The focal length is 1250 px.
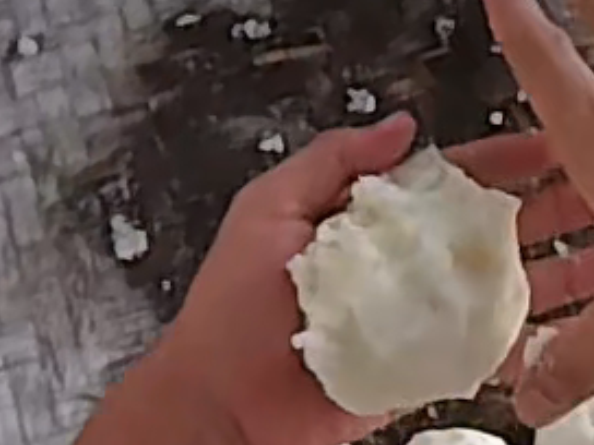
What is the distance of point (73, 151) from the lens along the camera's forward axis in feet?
2.820

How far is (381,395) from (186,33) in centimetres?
52.3

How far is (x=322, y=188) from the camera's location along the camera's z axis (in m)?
0.433

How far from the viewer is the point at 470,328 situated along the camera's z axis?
41.3cm

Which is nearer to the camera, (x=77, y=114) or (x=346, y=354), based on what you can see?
(x=346, y=354)

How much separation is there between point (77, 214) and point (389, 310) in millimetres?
470

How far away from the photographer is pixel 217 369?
420 millimetres

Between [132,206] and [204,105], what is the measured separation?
8.7 centimetres

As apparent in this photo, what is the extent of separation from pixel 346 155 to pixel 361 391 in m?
0.082

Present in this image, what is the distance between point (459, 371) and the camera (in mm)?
420

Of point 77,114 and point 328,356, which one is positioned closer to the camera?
point 328,356

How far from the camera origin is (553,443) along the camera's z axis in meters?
0.768

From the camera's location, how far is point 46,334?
0.802 metres

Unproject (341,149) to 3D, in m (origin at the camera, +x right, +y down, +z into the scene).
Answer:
(0.016, -0.026, 0.436)

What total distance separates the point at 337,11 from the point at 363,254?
20.58 inches

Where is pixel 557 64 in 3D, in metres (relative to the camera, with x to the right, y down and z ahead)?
(0.083, -0.051, 0.401)

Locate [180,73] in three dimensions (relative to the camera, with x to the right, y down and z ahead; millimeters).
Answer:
(-82, -105, 877)

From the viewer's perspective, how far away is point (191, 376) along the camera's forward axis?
0.420 m

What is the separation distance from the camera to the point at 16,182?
2.763ft

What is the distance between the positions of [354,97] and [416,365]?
0.484 m
